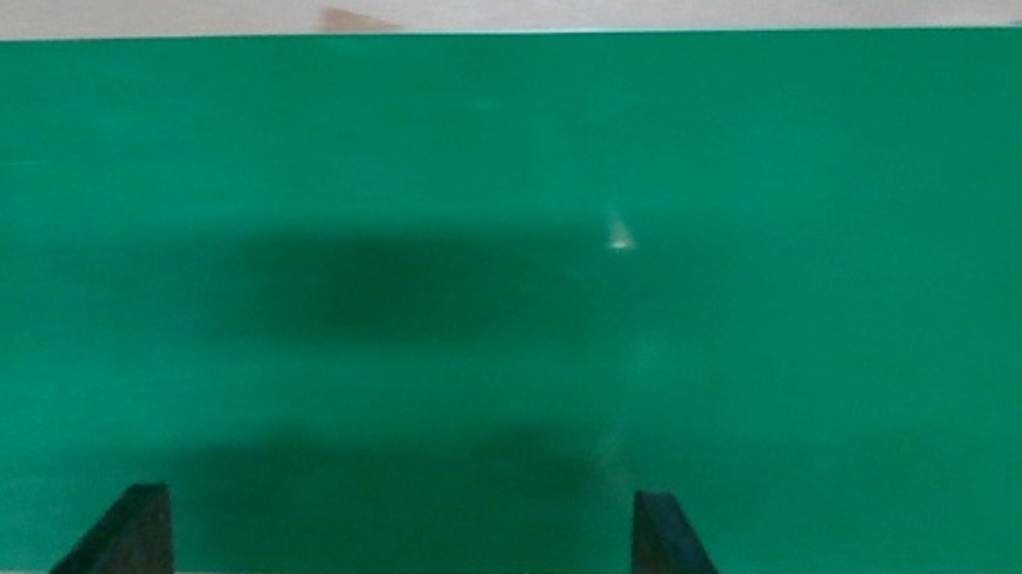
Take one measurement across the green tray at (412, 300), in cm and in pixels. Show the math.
Physical span ≈ 14.5 cm
Edge pixels: (456, 37), (456, 572)
Span in the image = 572 - 37 = 535 px
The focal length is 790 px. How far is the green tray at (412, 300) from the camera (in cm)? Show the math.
Distance = focal length × physical span / span in the image = 790 × 14.5 / 535 = 21.4 cm
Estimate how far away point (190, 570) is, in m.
0.220
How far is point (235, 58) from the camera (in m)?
0.201
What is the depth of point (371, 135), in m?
0.203
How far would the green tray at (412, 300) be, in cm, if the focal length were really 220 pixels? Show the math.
Distance = focal length × physical span / span in the image = 220 × 14.5 / 535 = 6.0 cm
